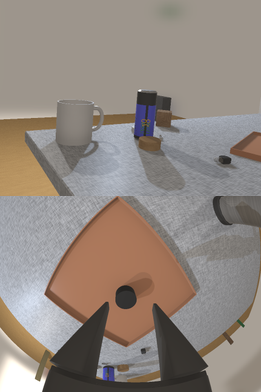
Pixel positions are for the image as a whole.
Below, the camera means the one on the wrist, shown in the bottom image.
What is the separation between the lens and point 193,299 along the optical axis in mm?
256

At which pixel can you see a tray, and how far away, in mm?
(114, 265), 189 mm

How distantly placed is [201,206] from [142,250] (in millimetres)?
194

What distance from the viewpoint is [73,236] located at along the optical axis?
0.505 ft

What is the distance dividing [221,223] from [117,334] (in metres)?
0.439

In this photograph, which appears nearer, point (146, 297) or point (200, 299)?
point (146, 297)

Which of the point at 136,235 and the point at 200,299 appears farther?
the point at 200,299

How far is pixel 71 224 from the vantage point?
142 millimetres

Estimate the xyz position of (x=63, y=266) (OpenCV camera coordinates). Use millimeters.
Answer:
(-138, -56, 175)

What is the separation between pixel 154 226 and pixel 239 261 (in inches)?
13.93

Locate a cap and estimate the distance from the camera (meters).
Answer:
(125, 297), 0.195 meters

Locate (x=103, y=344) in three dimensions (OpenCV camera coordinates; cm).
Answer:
(-8.7, 16.6, 30.3)

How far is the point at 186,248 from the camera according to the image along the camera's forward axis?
18.8cm

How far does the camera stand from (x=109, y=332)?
27.1 cm

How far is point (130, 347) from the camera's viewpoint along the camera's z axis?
0.324 m

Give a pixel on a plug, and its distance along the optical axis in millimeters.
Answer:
[143,351], 324 millimeters

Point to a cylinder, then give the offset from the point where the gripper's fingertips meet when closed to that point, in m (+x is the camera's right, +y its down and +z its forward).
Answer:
[122, 368], offset (-0.033, 0.308, 0.240)

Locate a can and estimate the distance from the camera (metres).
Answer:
[108, 373], 0.346 metres

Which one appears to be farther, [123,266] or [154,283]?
[154,283]

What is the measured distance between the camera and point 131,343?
0.964 feet

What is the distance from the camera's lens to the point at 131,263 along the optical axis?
19.1 centimetres

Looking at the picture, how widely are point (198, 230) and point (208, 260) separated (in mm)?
81
